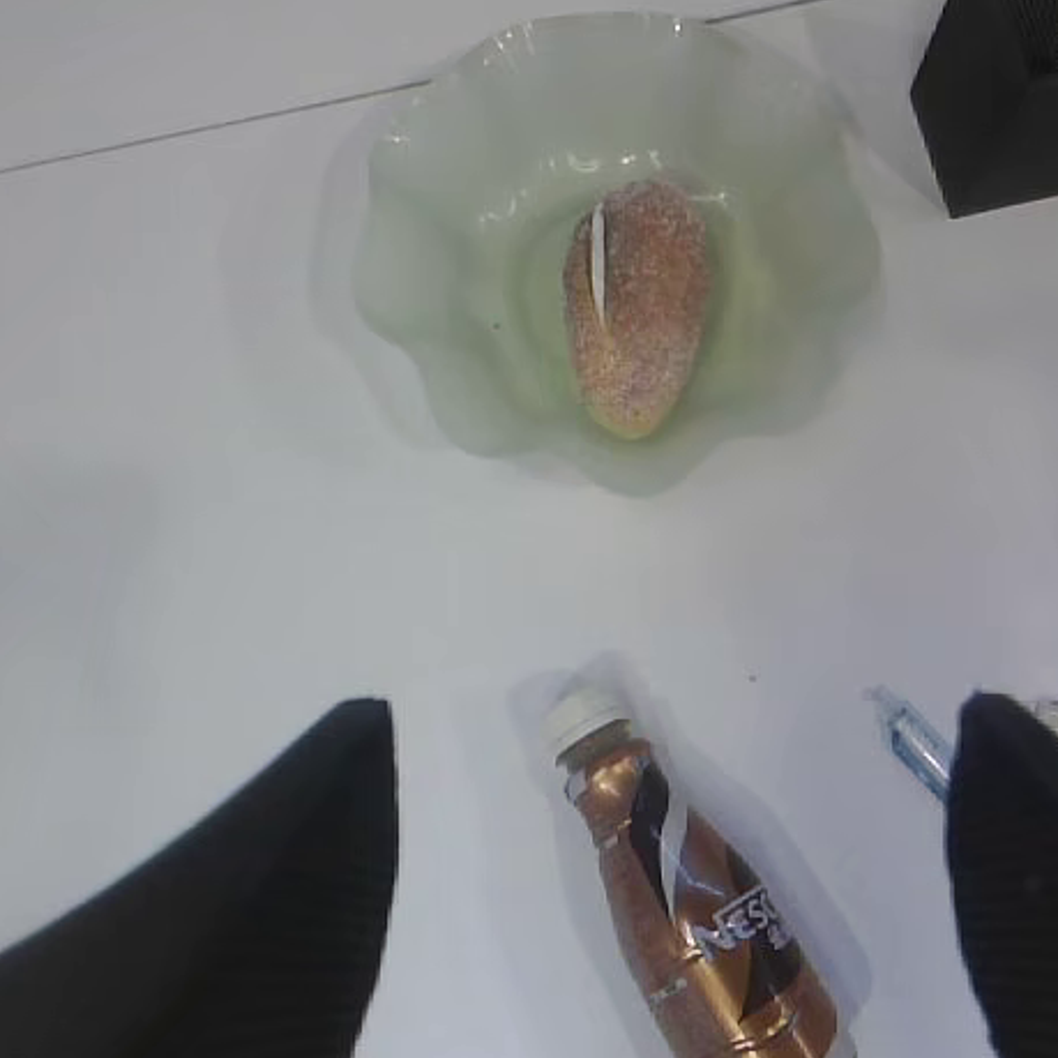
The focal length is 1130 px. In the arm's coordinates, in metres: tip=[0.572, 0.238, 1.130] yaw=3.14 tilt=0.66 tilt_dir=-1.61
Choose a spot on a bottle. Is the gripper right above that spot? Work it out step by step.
Bottle: at (729, 987)
Going straight down, the gripper lands at: (631, 805)
Error right in the picture ~ 0.034 m
Error up in the picture ~ -0.058 m
Picture right, in the arm's axes = (cos(yaw), sin(yaw)) = (cos(3.14), sin(3.14)) = (-1.000, 0.002)
Picture up, in the arm's axes = (-sin(yaw), cos(yaw)) = (-0.002, -1.000)
Move = error right * picture right + error up * picture up = 0.034 * (-1.000, 0.002) + (-0.058) * (-0.002, -1.000) = (-0.034, 0.058) m
New position = tip + move = (0.572, 0.238) + (-0.034, 0.058) = (0.538, 0.296) m
Distance to move = sqrt((-0.034)**2 + 0.058**2) = 0.067 m
Lined up (within 0.02 m)? 0.067 >= 0.02, so no
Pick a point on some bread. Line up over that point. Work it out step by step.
Bread: at (637, 314)
Going straight down, the gripper lands at: (631, 805)
Error right in the picture ~ 0.000 m
Error up in the picture ~ 0.190 m
Picture right, in the arm's axes = (cos(yaw), sin(yaw)) = (cos(3.14), sin(3.14)) = (-1.000, 0.002)
Picture up, in the arm's axes = (-sin(yaw), cos(yaw)) = (-0.002, -1.000)
Move = error right * picture right + error up * picture up = 0.000 * (-1.000, 0.002) + 0.190 * (-0.002, -1.000) = (0.000, -0.190) m
New position = tip + move = (0.572, 0.238) + (0.000, -0.190) = (0.572, 0.048) m
Distance to move = sqrt(0.000**2 + (-0.190)**2) = 0.190 m
Lined up to begin with (within 0.02 m)? 0.190 >= 0.02, so no
